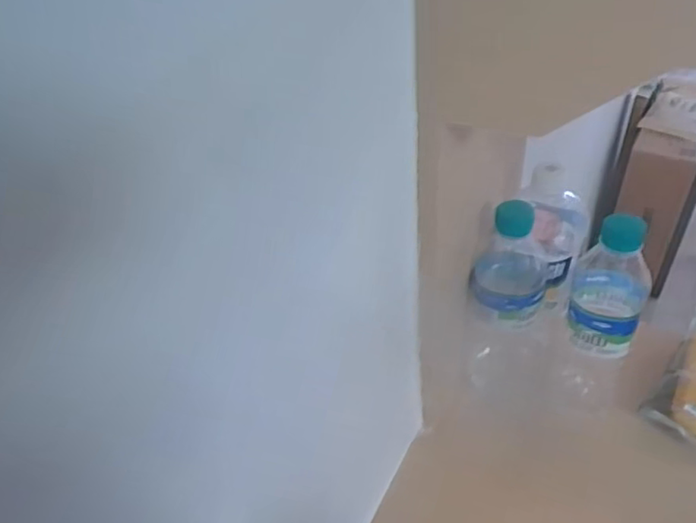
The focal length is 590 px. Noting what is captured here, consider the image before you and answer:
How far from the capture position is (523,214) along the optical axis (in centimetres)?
48.7

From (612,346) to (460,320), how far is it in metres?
0.134

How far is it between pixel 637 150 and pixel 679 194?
0.667ft

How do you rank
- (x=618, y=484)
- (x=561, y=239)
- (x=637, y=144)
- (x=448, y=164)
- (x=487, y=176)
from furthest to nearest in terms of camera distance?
(x=637, y=144) → (x=561, y=239) → (x=618, y=484) → (x=487, y=176) → (x=448, y=164)

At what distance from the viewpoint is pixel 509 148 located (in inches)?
21.85

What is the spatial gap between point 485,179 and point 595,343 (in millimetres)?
172

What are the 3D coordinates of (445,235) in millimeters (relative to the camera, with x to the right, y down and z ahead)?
(72, -19, 432)

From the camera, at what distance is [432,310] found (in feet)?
1.610

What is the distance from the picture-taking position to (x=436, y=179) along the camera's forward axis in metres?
0.392

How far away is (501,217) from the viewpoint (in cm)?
49.5

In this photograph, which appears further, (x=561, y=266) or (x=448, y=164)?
(x=561, y=266)

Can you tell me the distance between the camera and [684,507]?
1.756 ft

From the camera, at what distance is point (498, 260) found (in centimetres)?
54.3

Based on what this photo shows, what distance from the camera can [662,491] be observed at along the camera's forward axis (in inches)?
21.48

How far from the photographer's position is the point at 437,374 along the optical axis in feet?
1.870

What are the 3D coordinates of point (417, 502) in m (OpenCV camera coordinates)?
(0.065, 0.225, 0.547)

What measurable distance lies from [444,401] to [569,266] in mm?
182

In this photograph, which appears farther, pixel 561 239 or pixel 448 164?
pixel 561 239

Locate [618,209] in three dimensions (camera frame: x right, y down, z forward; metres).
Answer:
(0.849, -0.164, 1.844)

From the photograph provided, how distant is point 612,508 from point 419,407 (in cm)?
20.1

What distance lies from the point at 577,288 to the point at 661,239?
5.056ft

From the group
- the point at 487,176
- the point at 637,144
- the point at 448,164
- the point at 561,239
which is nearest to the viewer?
the point at 448,164

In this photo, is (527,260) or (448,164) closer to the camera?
(448,164)
